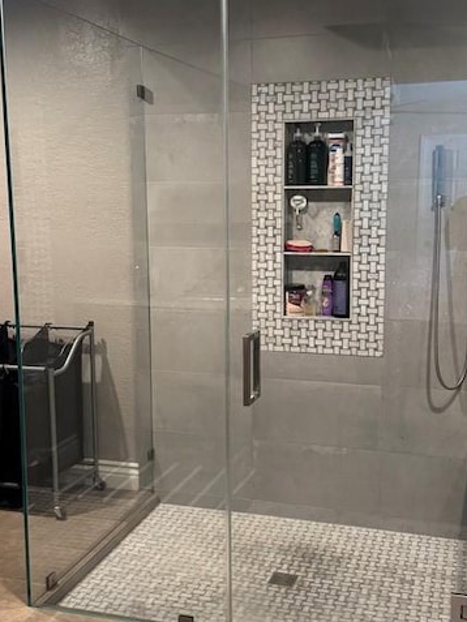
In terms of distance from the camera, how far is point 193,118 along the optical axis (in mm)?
2916

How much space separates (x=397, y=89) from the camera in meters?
2.58

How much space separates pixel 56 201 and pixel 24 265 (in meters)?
0.27

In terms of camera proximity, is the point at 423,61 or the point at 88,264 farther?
the point at 88,264

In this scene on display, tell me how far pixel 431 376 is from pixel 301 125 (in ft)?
3.24

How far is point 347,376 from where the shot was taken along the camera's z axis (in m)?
2.82

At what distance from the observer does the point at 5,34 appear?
268 centimetres

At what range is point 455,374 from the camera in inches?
107

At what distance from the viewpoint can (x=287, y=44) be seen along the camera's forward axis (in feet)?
8.98

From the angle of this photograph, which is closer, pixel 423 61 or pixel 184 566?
pixel 423 61

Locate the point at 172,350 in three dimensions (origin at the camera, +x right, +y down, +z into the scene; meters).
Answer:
(-0.24, 0.16, 3.12)

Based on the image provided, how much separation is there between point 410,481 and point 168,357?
1045 millimetres

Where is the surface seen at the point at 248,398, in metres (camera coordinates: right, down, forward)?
(0.05, 0.31, 2.80)

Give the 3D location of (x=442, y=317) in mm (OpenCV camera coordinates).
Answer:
(714, 23, 2670)

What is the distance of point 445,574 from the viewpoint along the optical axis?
8.87ft

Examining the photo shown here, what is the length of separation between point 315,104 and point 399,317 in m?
0.80

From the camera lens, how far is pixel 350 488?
2.81 metres

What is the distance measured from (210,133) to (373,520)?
151 cm

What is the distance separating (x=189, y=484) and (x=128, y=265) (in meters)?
0.90

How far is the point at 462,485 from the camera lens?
9.02 feet
